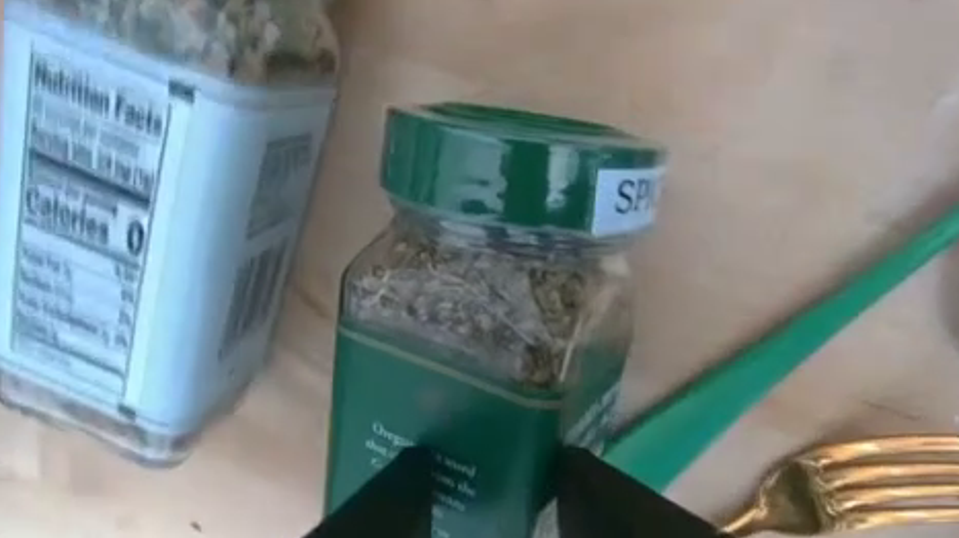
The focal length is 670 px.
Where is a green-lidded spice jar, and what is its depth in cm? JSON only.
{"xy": [483, 380], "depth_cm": 9.4}
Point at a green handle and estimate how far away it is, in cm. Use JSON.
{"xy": [801, 337], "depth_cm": 13.0}
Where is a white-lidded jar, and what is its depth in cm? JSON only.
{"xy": [155, 214], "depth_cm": 10.2}
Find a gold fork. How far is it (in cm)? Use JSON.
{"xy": [904, 487], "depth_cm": 13.2}
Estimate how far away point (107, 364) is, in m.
0.12
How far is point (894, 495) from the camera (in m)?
0.13
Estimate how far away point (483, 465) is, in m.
0.10
